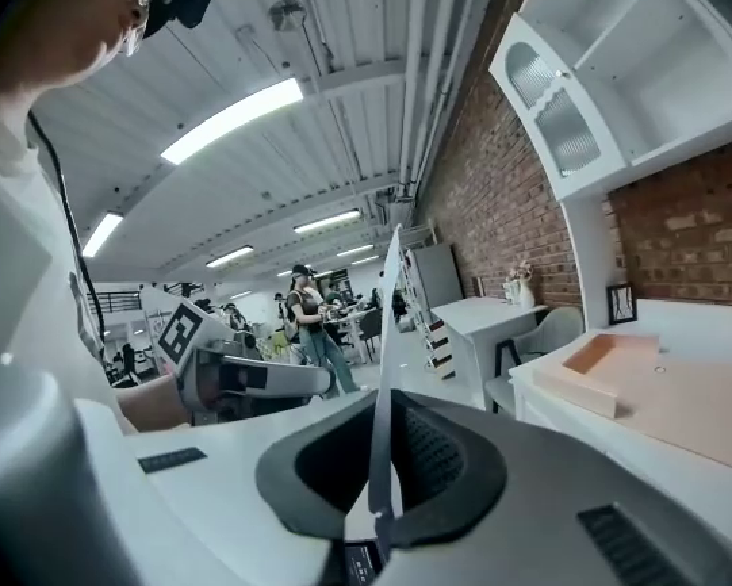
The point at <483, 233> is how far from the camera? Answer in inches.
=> Maybe 66.0 in.
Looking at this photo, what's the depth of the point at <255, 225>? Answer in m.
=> Estimated at 3.411 m.
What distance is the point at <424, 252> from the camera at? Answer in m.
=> 2.619 m.
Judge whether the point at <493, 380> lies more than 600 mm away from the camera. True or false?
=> true
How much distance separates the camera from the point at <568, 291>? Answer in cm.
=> 82.8 cm from the camera.
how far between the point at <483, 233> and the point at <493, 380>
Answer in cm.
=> Approximately 132.5 cm.
